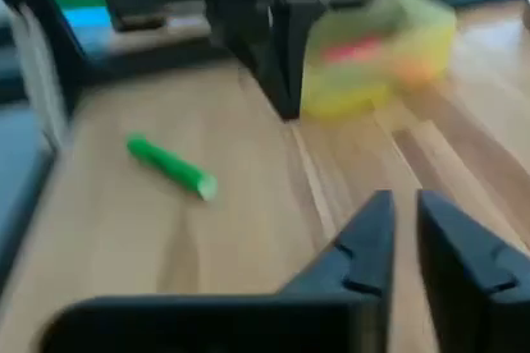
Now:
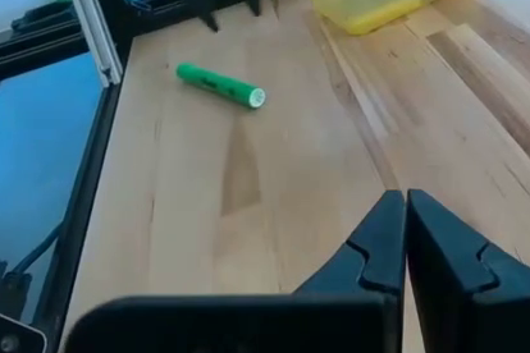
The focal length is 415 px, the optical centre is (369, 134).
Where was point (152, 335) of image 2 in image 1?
on the gripper
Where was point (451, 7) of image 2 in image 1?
[417, 100]
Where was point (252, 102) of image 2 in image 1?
[202, 193]
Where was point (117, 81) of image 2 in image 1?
[58, 145]
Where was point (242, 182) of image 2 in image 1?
[179, 292]
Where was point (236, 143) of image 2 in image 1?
[178, 241]
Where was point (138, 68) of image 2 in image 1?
[84, 133]
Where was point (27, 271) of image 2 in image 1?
out of view
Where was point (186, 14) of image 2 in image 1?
[145, 75]
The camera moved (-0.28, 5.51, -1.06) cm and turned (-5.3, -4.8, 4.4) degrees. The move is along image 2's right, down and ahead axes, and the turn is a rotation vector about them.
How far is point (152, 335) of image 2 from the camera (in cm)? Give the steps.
In image 1: it moves with the camera, so can't triangulate
Depth ≈ 3.5 cm
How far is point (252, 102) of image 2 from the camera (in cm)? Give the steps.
In image 1: (202, 193)
Lens distortion: small
Corrected for the turn = (202, 193) rotated by (5.3, 4.8, -4.4) degrees = (246, 164)
Disparity in y = 164 − 102 = 62 px
Pixels from centre = 164 − 134 = 30 px
Depth = (focal length × move down − pixels from centre × move ahead) ÷ disparity = (415 × 5.51 − 30 × (-1.06)) ÷ 62 = (2286.65 − (-31.8)) ÷ 62 = 2318.45 ÷ 62 = 37.4 cm
